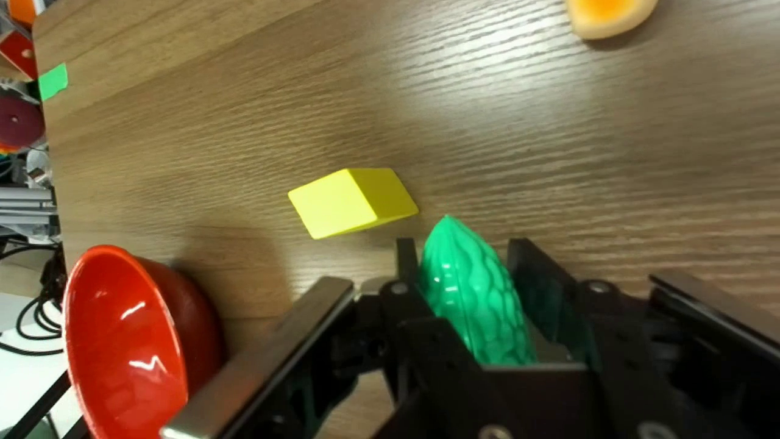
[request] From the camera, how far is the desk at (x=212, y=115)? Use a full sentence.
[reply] Judging by eye, the desk is 0.311 m from the camera.
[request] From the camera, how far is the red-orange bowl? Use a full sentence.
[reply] Judging by eye, the red-orange bowl is 0.366 m from the camera.
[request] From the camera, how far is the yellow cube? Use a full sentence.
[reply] Judging by eye, the yellow cube is 0.202 m from the camera.
